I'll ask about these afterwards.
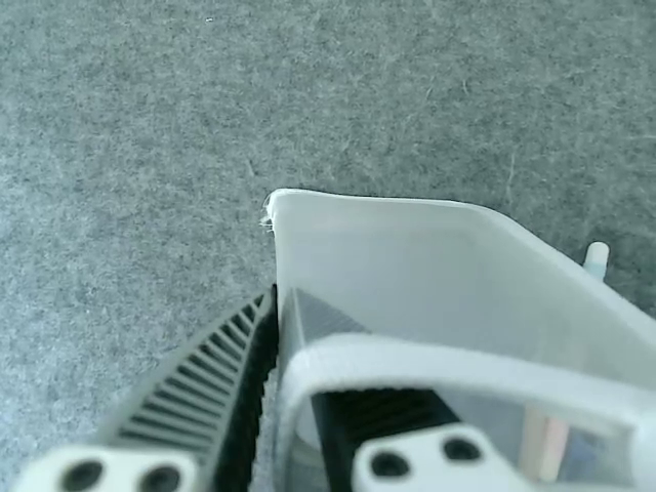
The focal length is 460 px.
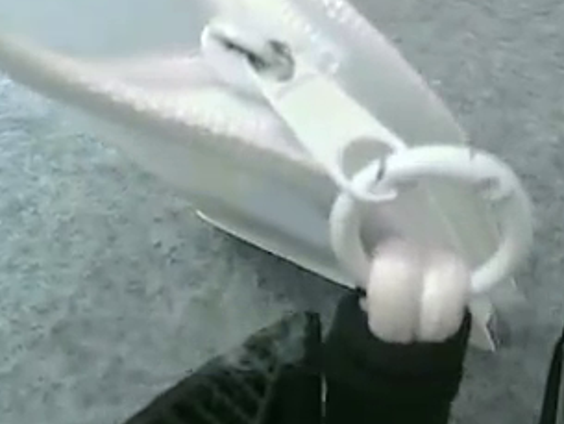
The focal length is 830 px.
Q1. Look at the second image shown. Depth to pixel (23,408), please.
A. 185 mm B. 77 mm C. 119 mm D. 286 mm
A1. D. 286 mm

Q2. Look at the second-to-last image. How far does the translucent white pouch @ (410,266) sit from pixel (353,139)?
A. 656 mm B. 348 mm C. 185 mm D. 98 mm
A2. D. 98 mm

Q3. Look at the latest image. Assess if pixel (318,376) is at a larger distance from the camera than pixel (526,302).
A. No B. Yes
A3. A. No

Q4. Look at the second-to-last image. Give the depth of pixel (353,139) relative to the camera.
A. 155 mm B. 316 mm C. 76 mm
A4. B. 316 mm

